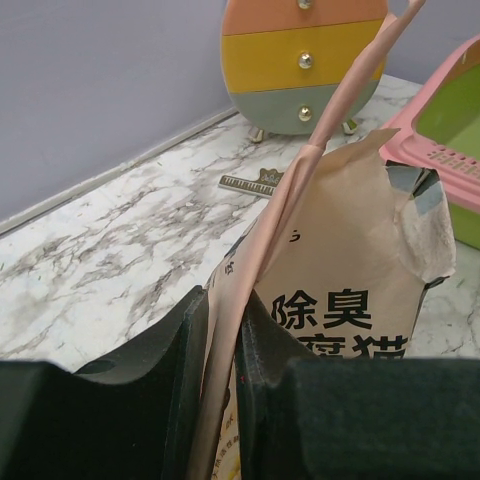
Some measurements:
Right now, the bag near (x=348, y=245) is 6.1cm from the gripper tips.
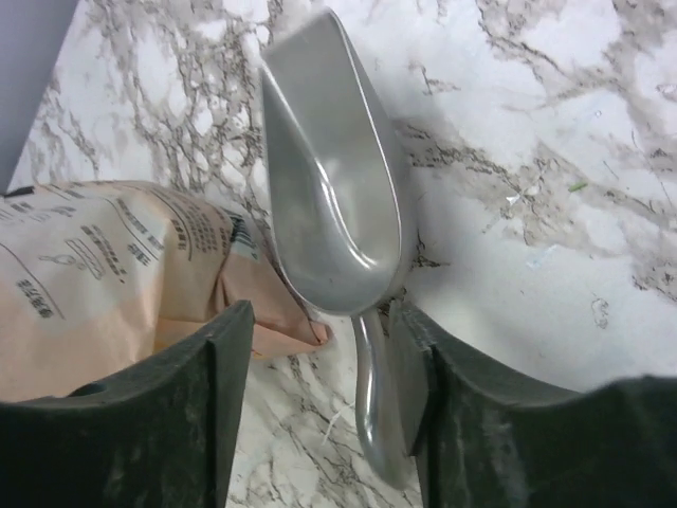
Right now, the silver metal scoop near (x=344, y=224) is 8.1cm from the gripper tips.
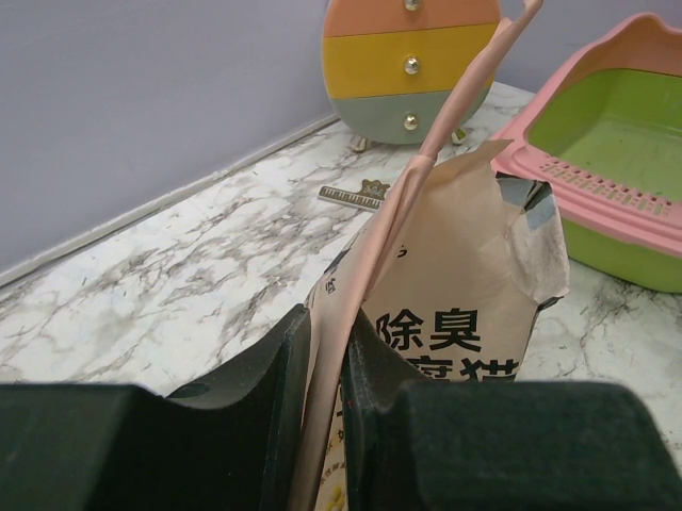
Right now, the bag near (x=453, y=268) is 5.9cm from the gripper tips.
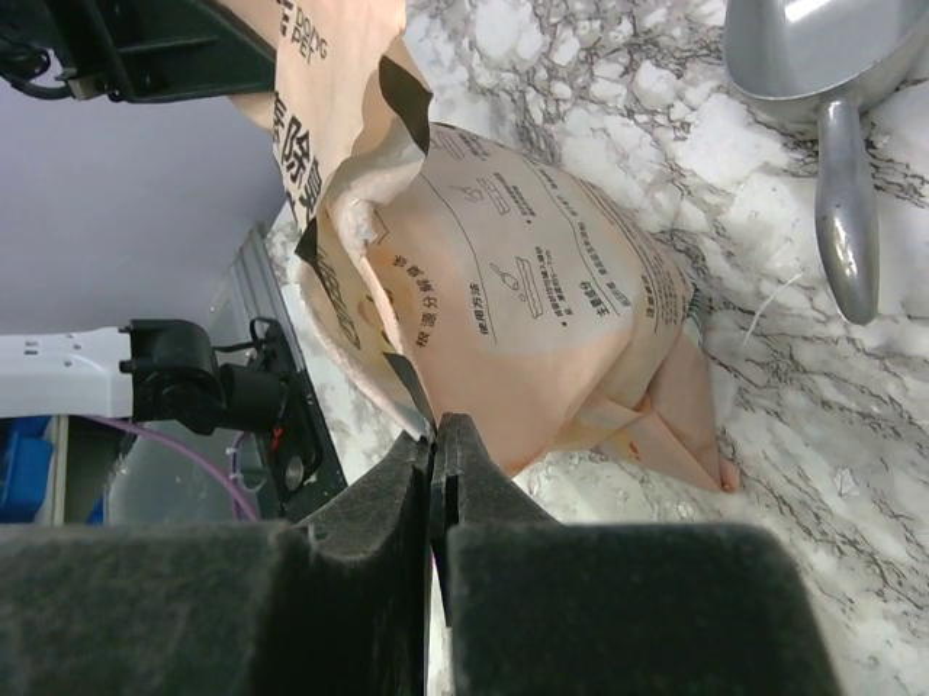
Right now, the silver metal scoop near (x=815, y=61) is 26.5cm from the gripper tips.
